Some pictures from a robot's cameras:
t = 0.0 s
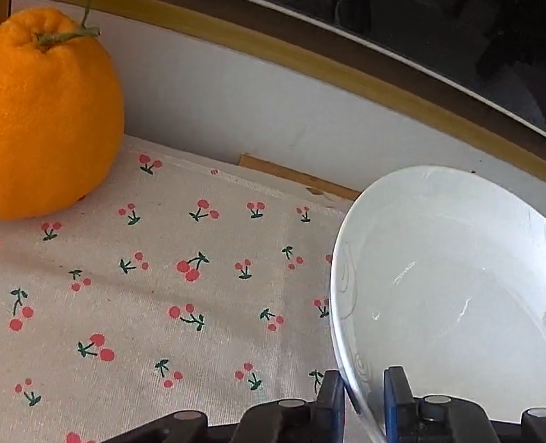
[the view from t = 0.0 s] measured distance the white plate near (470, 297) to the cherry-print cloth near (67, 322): 16.3 cm
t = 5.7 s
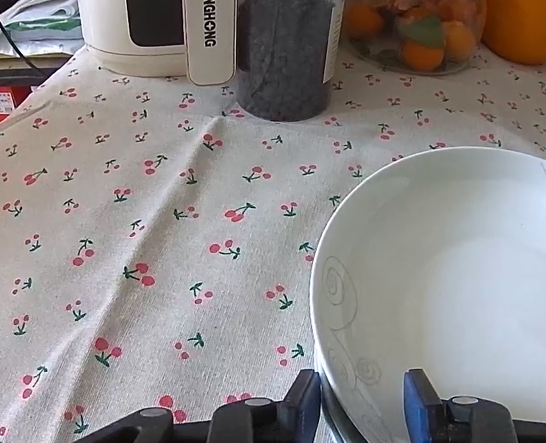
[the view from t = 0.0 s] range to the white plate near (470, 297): 17.7 cm
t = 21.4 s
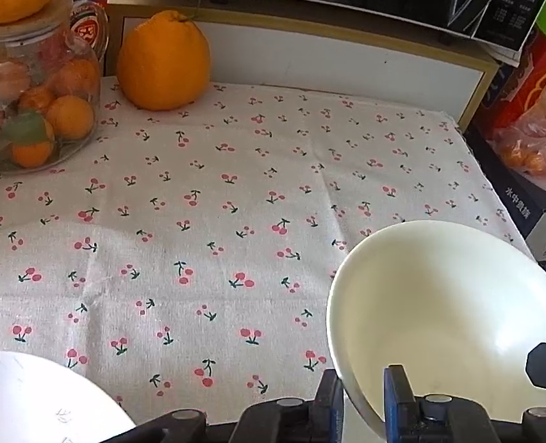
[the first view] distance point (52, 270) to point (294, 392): 11.6 cm
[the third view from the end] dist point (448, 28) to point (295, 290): 13.5 cm
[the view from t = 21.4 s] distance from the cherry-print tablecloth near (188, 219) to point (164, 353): 10.4 cm
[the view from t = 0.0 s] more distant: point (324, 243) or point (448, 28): point (324, 243)
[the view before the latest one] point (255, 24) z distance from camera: 25.9 cm
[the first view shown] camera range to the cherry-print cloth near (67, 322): 17.8 cm
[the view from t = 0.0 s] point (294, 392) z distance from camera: 19.5 cm
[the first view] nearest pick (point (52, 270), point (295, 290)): point (52, 270)
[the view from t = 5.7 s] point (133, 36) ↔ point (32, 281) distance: 18.4 cm
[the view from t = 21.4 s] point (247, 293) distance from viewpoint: 28.8 cm
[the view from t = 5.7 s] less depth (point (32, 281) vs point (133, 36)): point (32, 281)
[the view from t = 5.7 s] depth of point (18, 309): 19.8 cm
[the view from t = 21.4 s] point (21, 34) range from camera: 26.7 cm
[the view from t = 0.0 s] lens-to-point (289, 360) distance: 20.3 cm
